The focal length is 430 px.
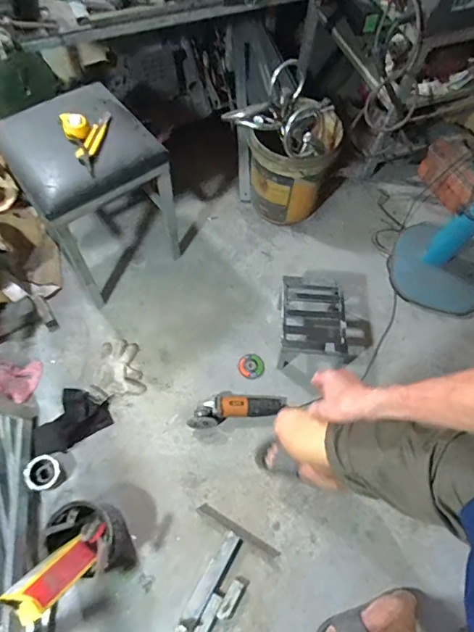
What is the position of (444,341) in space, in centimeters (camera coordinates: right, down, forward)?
(71.7, 8.9, 148.3)

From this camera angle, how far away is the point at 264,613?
1119 mm

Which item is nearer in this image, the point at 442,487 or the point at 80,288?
the point at 442,487

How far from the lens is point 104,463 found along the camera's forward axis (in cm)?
127.9

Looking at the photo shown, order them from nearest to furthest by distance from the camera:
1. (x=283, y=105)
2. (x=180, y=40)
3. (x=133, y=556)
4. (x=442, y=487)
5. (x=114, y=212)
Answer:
(x=442, y=487) < (x=133, y=556) < (x=283, y=105) < (x=114, y=212) < (x=180, y=40)

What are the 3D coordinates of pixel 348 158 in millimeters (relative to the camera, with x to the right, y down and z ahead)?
(473, -665, 1814)

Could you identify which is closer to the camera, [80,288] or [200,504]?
[200,504]

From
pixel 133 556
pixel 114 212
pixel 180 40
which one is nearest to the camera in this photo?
pixel 133 556

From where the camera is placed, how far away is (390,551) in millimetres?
1188

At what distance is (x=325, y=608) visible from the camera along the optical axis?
1135 millimetres

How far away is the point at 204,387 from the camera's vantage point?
1374mm

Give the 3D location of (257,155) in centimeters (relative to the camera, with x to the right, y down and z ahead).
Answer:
(6.9, -53.3, 142.8)

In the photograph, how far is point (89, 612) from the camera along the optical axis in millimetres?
1100

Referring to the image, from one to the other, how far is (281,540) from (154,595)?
36.3 cm

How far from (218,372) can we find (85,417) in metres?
0.434

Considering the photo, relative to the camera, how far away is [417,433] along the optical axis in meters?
0.583

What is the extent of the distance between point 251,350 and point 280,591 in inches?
27.07

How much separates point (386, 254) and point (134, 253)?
93.1cm

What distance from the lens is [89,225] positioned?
5.409 ft

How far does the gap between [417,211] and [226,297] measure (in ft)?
2.888

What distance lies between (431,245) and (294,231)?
0.493 m

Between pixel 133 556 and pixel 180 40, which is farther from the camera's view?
pixel 180 40

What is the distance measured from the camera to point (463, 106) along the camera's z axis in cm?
158.3
